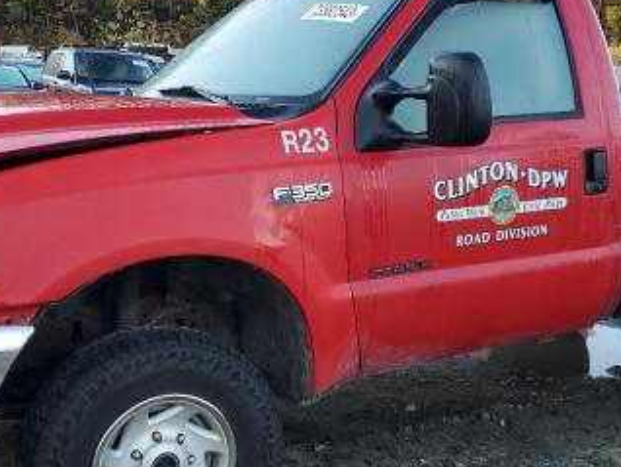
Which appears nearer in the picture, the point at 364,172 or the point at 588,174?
the point at 364,172

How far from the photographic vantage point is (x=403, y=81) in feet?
11.5

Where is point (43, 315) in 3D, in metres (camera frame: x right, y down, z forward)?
(-0.84, 0.26, 2.94)

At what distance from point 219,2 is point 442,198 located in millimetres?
59903

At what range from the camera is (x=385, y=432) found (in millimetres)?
4365

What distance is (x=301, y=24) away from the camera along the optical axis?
3.82 m

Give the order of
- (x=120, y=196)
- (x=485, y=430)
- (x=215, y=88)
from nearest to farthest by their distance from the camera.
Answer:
1. (x=120, y=196)
2. (x=215, y=88)
3. (x=485, y=430)

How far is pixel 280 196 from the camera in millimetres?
3104

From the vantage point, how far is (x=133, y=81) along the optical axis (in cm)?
1733

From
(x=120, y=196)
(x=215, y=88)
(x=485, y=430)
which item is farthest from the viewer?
(x=485, y=430)

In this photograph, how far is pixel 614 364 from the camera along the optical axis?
5.58 metres

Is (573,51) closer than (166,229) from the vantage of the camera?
No

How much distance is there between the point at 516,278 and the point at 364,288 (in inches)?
29.2

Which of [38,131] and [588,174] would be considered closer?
[38,131]

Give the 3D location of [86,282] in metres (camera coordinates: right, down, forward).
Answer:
(-0.67, 0.15, 2.80)

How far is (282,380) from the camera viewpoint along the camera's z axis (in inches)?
134

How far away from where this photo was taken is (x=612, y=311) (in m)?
4.17

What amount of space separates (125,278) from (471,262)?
134 centimetres

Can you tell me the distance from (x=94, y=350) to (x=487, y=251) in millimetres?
1580

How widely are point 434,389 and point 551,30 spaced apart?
6.73 ft

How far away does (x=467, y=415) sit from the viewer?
182 inches

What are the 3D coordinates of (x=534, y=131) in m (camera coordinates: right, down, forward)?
(0.91, -0.41, 3.71)

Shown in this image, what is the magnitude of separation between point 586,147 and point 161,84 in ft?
6.05
